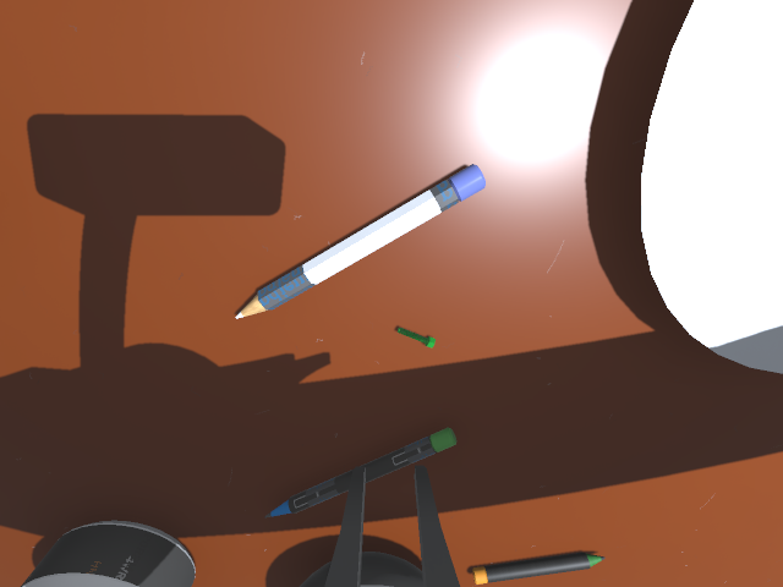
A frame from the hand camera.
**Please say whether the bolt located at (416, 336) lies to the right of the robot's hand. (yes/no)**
yes

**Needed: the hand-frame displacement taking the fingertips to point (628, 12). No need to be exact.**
right by 82 mm / up by 122 mm / forward by 77 mm

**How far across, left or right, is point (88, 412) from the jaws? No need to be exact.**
left by 152 mm

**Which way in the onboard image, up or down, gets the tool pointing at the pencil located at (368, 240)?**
up

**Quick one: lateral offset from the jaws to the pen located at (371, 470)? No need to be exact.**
left by 9 mm

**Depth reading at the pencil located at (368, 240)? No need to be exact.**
137 mm

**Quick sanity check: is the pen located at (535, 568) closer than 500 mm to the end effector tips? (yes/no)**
yes

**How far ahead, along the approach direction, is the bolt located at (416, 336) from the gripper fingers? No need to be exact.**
72 mm

